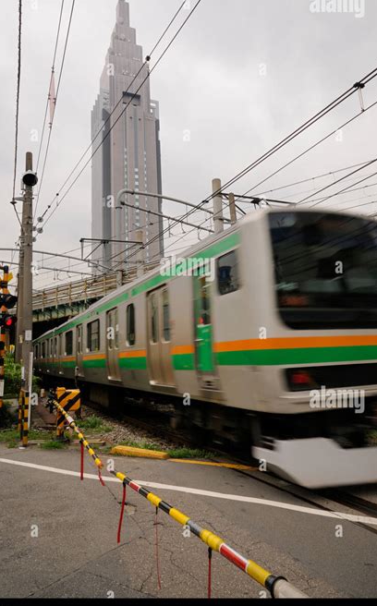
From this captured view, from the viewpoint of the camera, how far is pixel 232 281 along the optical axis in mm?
5382

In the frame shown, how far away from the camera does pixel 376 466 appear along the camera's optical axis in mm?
4578

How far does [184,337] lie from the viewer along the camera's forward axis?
6862 mm

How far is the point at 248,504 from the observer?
4.72m

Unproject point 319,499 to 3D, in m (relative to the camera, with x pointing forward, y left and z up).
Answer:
(4.87, -1.49, -2.23)

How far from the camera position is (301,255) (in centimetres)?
493

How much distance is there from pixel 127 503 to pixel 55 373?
16260 mm

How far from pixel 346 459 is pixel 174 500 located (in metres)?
1.96

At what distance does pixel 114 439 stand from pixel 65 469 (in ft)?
8.04

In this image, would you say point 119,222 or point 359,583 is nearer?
point 359,583

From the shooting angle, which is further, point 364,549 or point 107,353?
point 107,353

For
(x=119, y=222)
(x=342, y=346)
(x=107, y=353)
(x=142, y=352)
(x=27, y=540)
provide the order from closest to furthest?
(x=27, y=540)
(x=342, y=346)
(x=142, y=352)
(x=107, y=353)
(x=119, y=222)

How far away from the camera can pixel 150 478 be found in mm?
5793

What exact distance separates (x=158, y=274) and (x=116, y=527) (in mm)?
4760

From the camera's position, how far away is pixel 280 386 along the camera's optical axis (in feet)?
14.8

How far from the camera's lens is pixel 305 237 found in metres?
5.00

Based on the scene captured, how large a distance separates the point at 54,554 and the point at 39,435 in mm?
6102

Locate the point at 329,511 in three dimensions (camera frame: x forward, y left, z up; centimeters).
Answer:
(448, -148, -218)

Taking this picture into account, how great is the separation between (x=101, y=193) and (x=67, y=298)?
12060mm

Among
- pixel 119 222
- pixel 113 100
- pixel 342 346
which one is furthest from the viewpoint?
pixel 119 222

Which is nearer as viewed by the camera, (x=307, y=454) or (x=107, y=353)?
(x=307, y=454)

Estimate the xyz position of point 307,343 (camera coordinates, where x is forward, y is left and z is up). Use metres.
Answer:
(4.63, -1.30, -0.44)

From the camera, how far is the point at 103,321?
1191 cm
